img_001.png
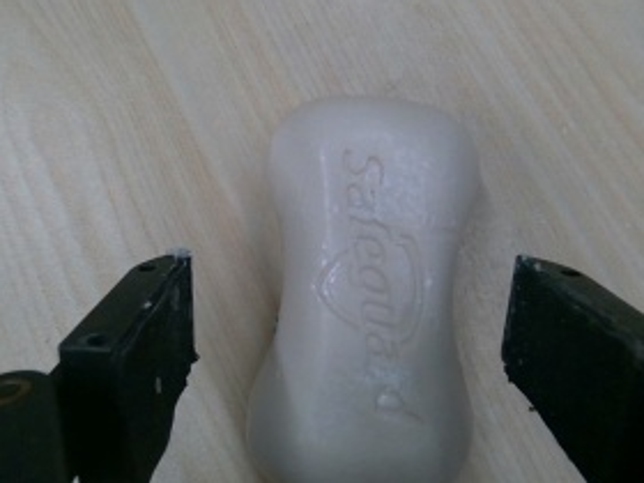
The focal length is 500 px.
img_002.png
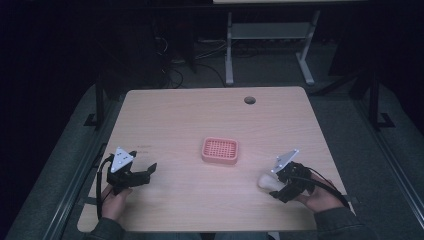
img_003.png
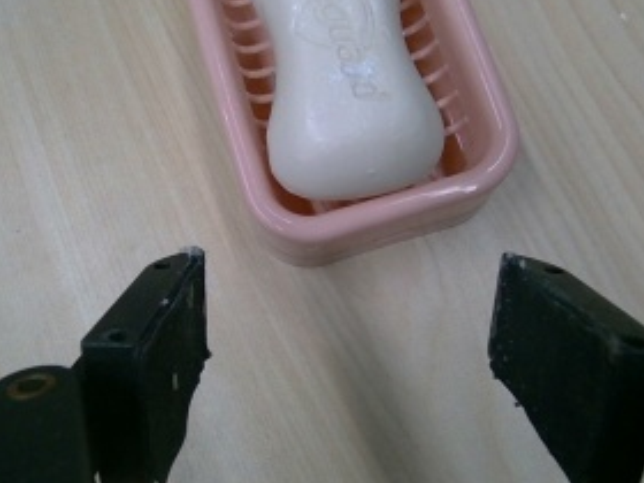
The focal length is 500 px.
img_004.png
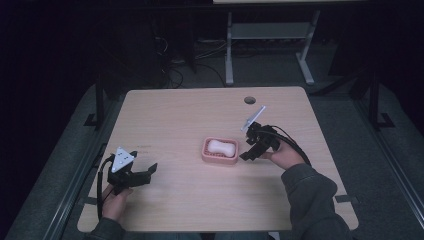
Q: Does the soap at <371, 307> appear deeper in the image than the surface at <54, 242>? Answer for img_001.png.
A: Nope.
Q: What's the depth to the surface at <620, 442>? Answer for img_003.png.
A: I'd say 7.2 centimeters.
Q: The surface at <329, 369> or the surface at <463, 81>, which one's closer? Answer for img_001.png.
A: The surface at <329, 369> is closest.
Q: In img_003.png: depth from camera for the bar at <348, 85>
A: Approximately 13.4 centimeters.
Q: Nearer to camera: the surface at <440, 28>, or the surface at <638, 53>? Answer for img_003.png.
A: It's the surface at <440, 28>.
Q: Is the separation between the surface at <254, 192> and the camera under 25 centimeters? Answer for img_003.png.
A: Yep.
